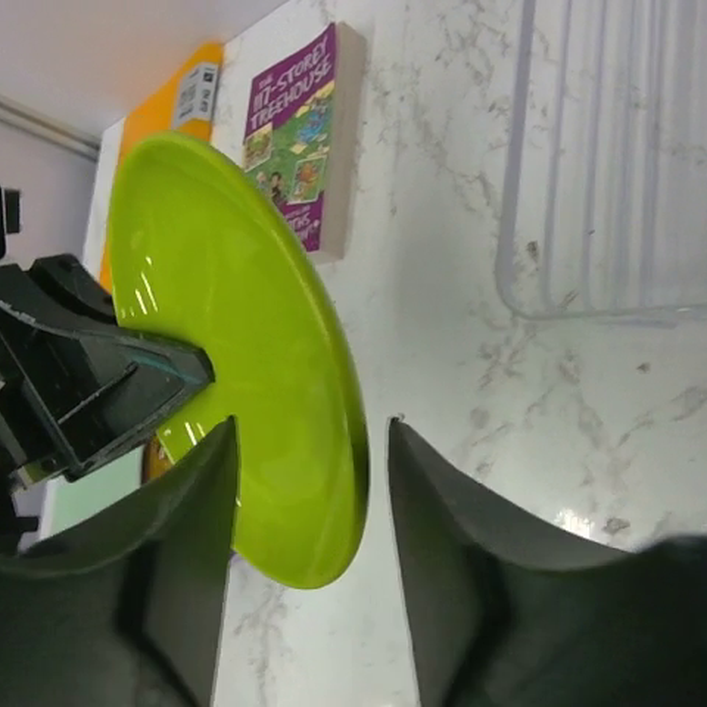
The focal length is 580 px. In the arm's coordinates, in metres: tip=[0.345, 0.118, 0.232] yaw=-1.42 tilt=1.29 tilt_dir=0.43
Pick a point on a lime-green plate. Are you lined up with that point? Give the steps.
Lime-green plate: pixel (211, 271)
Spot straight below the gripper: (335, 438)
Error right in the picture ≈ -0.047 m
Error up in the picture ≈ 0.063 m
Picture right, in the arm's axes = (cos(yaw), sin(yaw)) = (cos(-1.42), sin(-1.42)) = (0.150, -0.989)
Picture up, in the arm's axes = (-sin(yaw), cos(yaw)) = (0.989, 0.150)
Move = error right × picture right + error up × picture up = -0.047 × (0.150, -0.989) + 0.063 × (0.989, 0.150) = (0.055, 0.056) m
New position = tip + move = (0.345, 0.118) + (0.055, 0.056) = (0.400, 0.174) m
Length of the move = √(0.055² + 0.056²) = 0.078 m
Lined up (within 0.02 m)? 0.078 ≥ 0.02, so no
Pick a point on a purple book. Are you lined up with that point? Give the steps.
Purple book: pixel (299, 118)
Spot straight below the gripper: (335, 438)
Error right in the picture ≈ -0.189 m
Error up in the picture ≈ 0.318 m
Picture right, in the arm's axes = (cos(yaw), sin(yaw)) = (cos(-1.42), sin(-1.42)) = (0.150, -0.989)
Picture up, in the arm's axes = (-sin(yaw), cos(yaw)) = (0.989, 0.150)
Move = error right × picture right + error up × picture up = -0.189 × (0.150, -0.989) + 0.318 × (0.989, 0.150) = (0.286, 0.235) m
New position = tip + move = (0.345, 0.118) + (0.286, 0.235) = (0.631, 0.353) m
Length of the move = √(0.286² + 0.235²) = 0.370 m
Lined up (within 0.02 m)? 0.370 ≥ 0.02, so no
